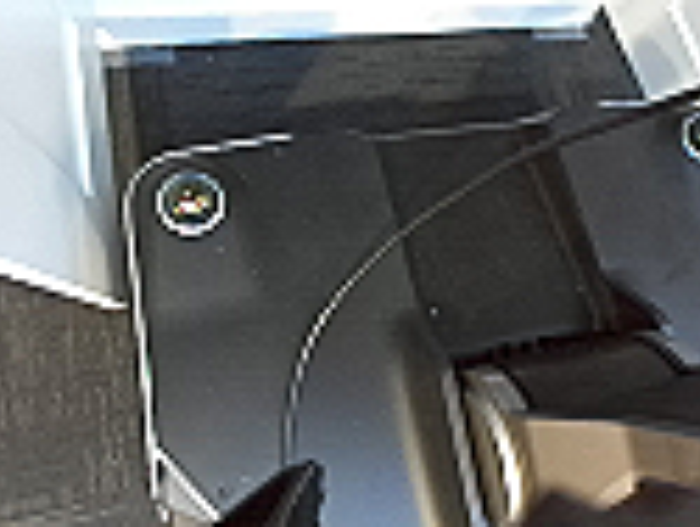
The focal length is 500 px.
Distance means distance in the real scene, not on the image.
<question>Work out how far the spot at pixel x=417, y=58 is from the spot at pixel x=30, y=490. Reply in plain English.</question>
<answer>Measured in 3D, the distance from the spot at pixel x=417, y=58 to the spot at pixel x=30, y=490 is 78.1 centimetres.</answer>
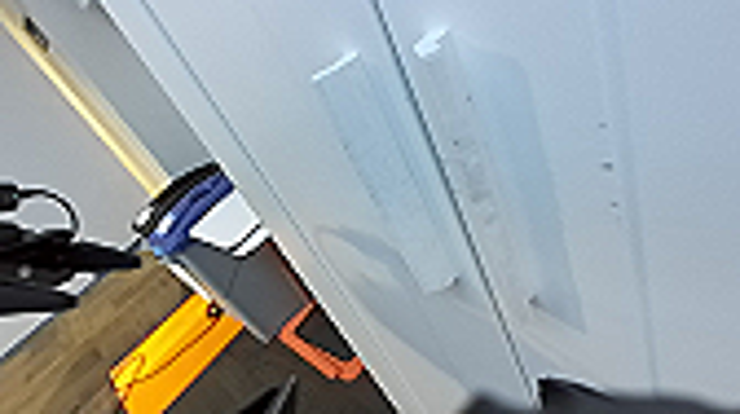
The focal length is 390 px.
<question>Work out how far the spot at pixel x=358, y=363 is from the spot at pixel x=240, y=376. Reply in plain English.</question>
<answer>Measured in 3D, the distance from the spot at pixel x=358, y=363 to the spot at pixel x=240, y=376 is 52.8 centimetres.</answer>
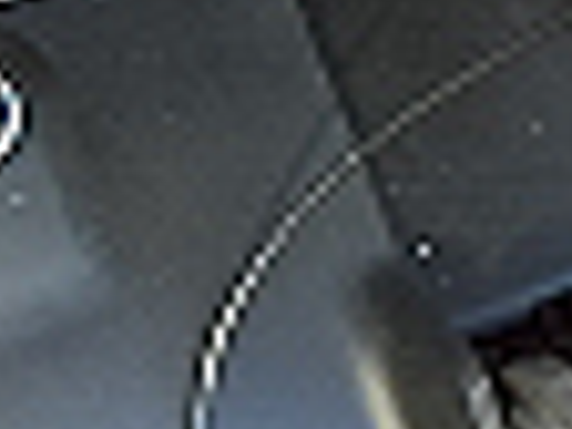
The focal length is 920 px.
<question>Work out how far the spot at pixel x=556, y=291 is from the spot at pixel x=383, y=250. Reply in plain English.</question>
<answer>Measured in 3D, the distance from the spot at pixel x=556, y=291 to the spot at pixel x=383, y=250 is 10.1 centimetres.</answer>
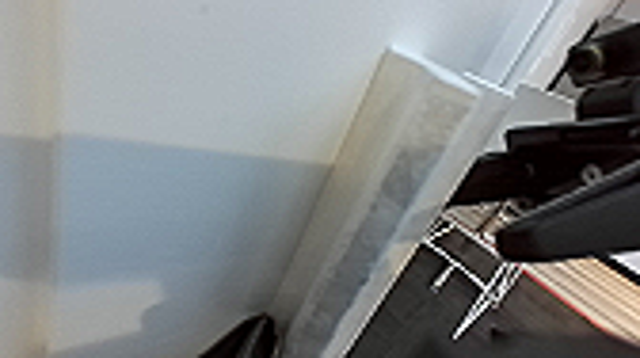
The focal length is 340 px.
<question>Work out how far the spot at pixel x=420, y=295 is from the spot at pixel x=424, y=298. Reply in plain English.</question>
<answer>Measured in 3D, the distance from the spot at pixel x=420, y=295 to the spot at pixel x=424, y=298 is 2.7 centimetres.</answer>
